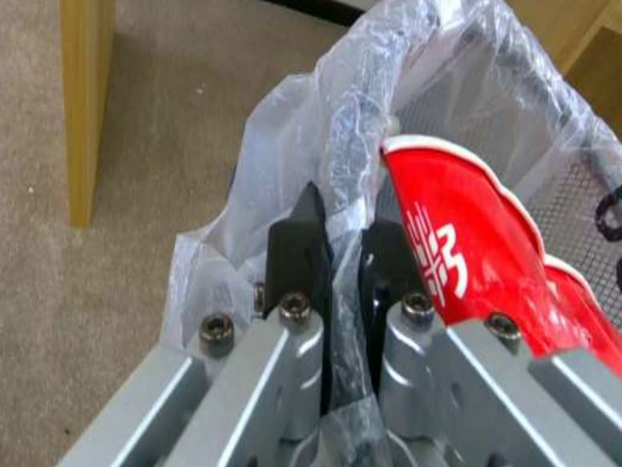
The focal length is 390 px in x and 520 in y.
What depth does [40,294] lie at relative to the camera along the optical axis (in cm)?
46.0

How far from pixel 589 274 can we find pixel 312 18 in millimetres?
993

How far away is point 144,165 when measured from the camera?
0.61 meters

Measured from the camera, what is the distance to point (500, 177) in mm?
222

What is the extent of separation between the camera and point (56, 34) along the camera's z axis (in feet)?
2.24

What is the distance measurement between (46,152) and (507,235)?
0.62 metres

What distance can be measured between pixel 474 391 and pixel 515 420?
10mm

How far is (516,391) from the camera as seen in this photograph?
70 mm

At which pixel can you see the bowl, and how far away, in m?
(472, 249), 0.140 m

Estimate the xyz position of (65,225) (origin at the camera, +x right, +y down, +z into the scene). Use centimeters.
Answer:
(-33.2, -0.9, 51.4)

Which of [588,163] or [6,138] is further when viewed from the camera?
[6,138]

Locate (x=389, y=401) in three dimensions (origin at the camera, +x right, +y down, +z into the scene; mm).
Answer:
(19, 31, 98)

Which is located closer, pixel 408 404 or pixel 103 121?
pixel 408 404

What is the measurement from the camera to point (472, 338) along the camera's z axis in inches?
3.24

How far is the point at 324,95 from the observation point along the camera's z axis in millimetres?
136

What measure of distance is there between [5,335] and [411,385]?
1.640ft

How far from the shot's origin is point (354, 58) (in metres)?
0.13
